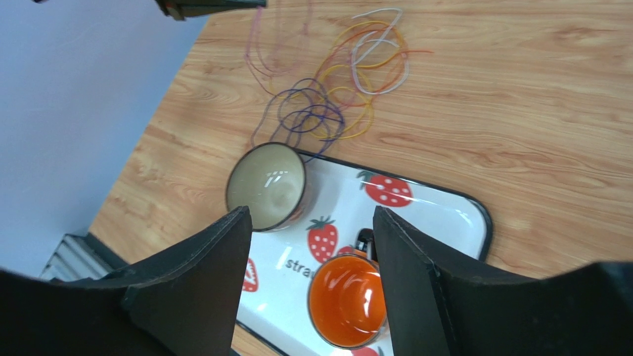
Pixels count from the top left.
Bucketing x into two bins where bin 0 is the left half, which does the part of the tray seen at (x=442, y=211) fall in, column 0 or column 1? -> column 1
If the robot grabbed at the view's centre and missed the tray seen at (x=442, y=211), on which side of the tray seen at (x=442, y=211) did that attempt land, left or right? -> left
